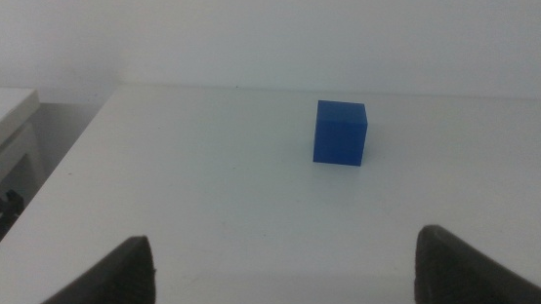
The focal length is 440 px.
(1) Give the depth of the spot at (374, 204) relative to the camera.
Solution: about 411 millimetres
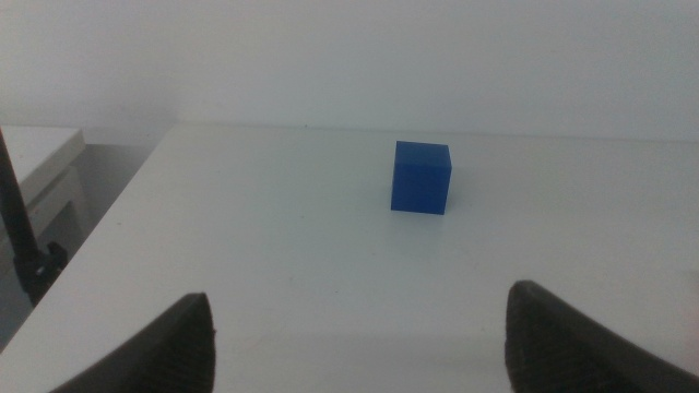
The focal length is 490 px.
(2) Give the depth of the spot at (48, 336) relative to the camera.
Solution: about 326 millimetres
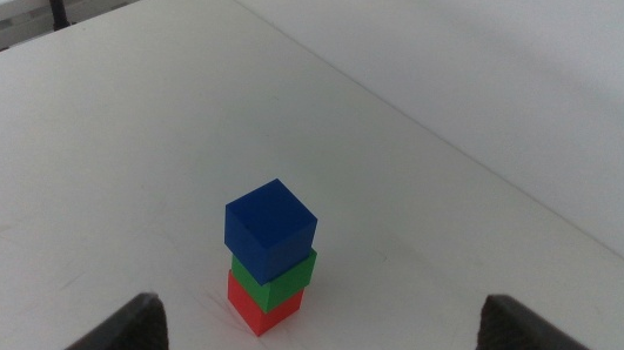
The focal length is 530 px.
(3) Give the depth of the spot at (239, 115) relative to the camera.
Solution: about 675 millimetres
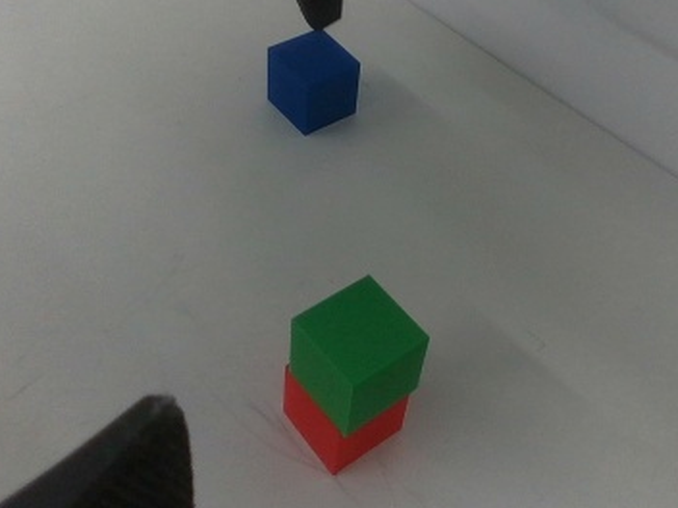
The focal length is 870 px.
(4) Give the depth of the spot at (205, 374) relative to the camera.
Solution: about 523 millimetres
